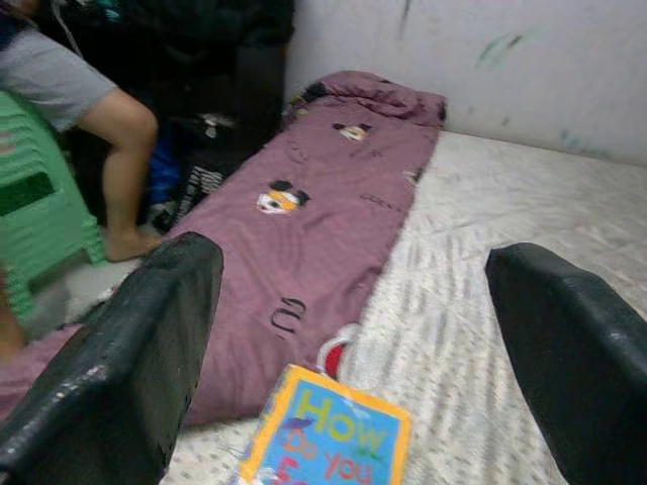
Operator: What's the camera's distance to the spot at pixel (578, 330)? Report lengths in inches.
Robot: About 2.7 in.
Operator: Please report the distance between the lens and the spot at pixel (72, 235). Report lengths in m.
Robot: About 1.126 m.
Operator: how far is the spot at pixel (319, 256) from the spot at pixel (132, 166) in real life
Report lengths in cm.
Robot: About 66.8 cm.
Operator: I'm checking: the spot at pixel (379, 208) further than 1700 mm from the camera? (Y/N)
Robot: N.
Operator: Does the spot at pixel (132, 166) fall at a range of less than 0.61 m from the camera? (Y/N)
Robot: N.
